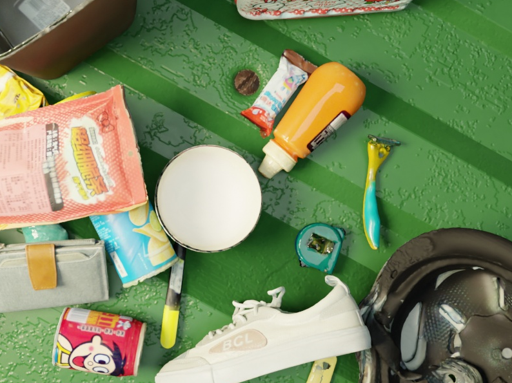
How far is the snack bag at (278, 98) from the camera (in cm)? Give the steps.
Edge pixels: (302, 56), (254, 124)
Physical size across the view ≈ 9.6 cm
Apparent size = √((302 − 254)² + (124 − 56)²) = 83 px
Focal length ≈ 590 px
Depth = focal length × physical size / apparent size = 590 × 9.6 / 83 = 68.2 cm
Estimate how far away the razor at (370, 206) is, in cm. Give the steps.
Edge pixels: (393, 139), (371, 248)
Physical size across the view ≈ 13.0 cm
Apparent size = √((393 − 371)² + (248 − 139)²) = 111 px
Depth = focal length × physical size / apparent size = 590 × 13.0 / 111 = 69.1 cm
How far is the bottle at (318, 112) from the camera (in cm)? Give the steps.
Edge pixels: (258, 169), (355, 73)
Physical size across the view ≈ 15.5 cm
Apparent size = √((355 − 258)² + (169 − 73)²) = 136 px
Depth = focal length × physical size / apparent size = 590 × 15.5 / 136 = 67.2 cm
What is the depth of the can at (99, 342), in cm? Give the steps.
Edge pixels: (55, 334), (142, 350)
Physical size across the view ≈ 9.9 cm
Apparent size = √((142 − 55)² + (350 − 334)²) = 88 px
Depth = focal length × physical size / apparent size = 590 × 9.9 / 88 = 66.4 cm
